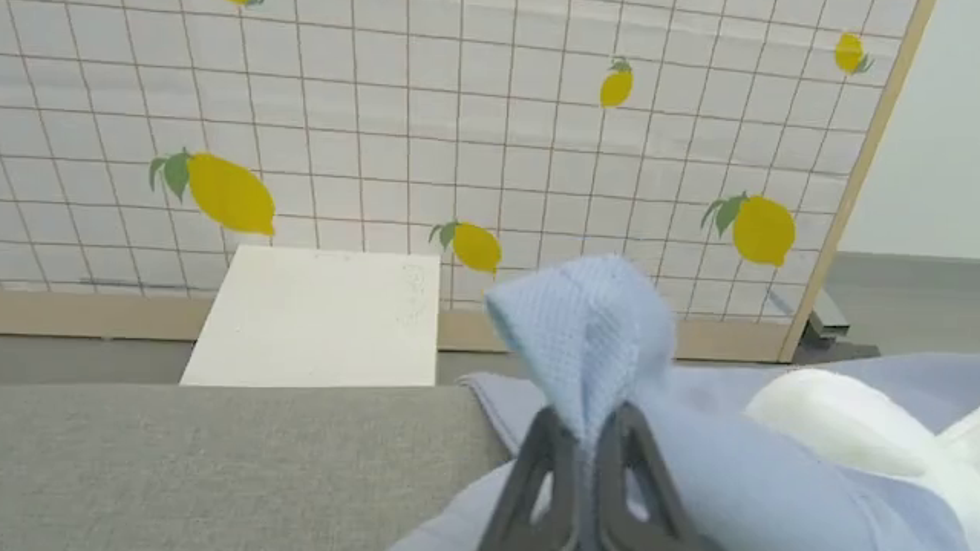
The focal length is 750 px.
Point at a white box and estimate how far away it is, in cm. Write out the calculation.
Position in the image: (314, 314)
Edges: (209, 313), (437, 325)
Span in pixels = √((437 - 209)² + (325 - 313)²) = 228 px
True span ≈ 22.1 cm
Depth = focal length · true span / span in pixels = 750 · 22.1 / 228 = 72.7 cm
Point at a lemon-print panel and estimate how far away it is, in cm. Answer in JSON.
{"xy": [276, 80], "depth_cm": 70.1}
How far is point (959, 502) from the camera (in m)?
0.25
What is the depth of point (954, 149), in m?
1.04
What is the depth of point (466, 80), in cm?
72.4
